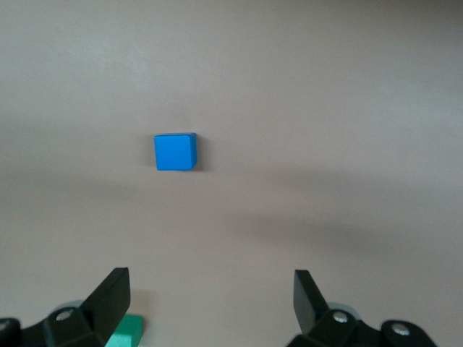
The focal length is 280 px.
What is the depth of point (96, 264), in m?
0.48
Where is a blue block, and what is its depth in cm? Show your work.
Location: (174, 148)
Edges: (175, 134), (176, 170)
Span in the image = √((176 − 175)² + (170 − 134)²) = 36 px
True span ≈ 4.9 cm
Depth = focal length × true span / span in the image = 280 × 4.9 / 36 = 38.1 cm
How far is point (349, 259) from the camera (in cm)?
46.5
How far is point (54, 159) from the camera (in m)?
0.44
